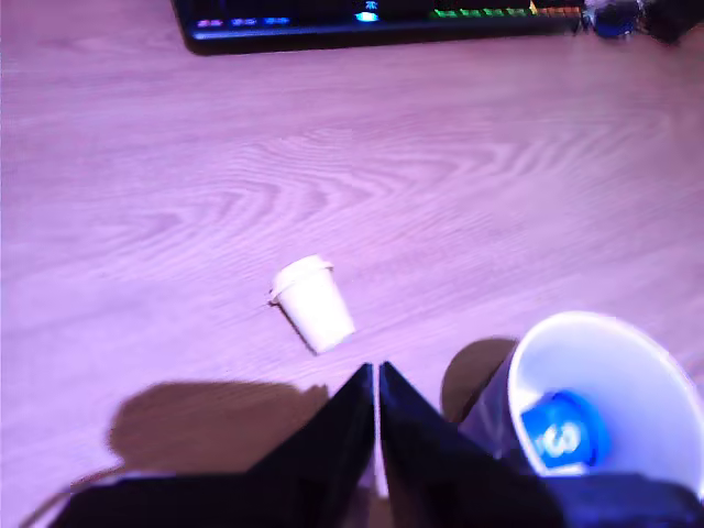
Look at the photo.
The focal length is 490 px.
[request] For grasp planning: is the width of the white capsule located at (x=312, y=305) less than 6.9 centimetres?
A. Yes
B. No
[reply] A
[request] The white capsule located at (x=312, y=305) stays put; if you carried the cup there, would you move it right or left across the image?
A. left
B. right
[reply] A
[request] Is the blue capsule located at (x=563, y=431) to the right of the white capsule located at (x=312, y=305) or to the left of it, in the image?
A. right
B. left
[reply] A
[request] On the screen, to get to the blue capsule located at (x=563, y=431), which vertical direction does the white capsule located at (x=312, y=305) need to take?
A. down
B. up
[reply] A
